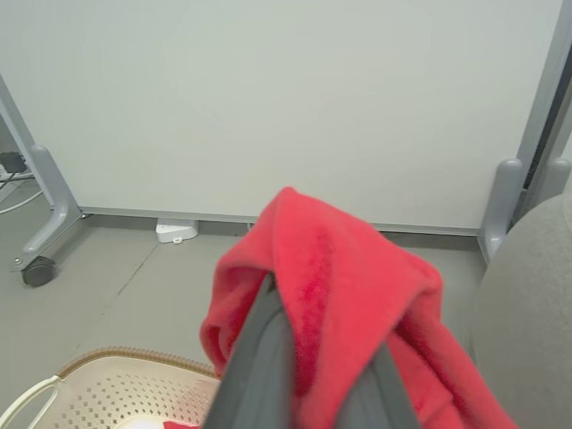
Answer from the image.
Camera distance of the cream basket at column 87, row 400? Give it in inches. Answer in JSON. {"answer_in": 19.3}
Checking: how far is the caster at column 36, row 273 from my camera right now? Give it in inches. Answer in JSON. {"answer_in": 31.6}
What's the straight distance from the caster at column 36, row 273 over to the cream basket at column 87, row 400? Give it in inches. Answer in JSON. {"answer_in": 16.8}
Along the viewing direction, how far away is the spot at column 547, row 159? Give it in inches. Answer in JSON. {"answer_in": 23.4}
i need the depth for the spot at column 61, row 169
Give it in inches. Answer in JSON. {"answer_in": 33.3}
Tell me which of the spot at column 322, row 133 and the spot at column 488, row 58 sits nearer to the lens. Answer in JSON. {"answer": "spot at column 488, row 58"}
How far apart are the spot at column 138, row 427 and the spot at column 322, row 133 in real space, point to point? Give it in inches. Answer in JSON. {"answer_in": 21.6}
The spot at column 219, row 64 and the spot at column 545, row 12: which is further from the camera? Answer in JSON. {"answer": "spot at column 219, row 64"}
